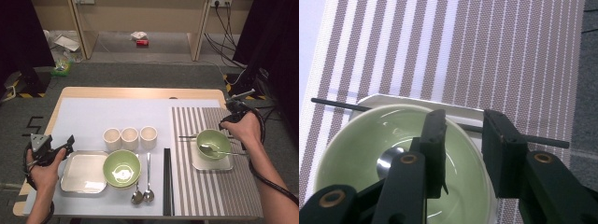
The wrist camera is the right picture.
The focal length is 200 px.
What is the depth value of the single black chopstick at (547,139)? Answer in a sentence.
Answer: The single black chopstick at (547,139) sits 17.4 cm from the camera.
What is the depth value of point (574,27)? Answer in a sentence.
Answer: Point (574,27) sits 23.0 cm from the camera.
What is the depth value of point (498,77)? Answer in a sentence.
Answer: Point (498,77) sits 20.7 cm from the camera.
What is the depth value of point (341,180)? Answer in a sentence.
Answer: Point (341,180) sits 15.8 cm from the camera.
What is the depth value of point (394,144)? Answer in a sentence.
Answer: Point (394,144) sits 19.1 cm from the camera.
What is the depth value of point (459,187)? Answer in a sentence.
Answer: Point (459,187) sits 18.3 cm from the camera.
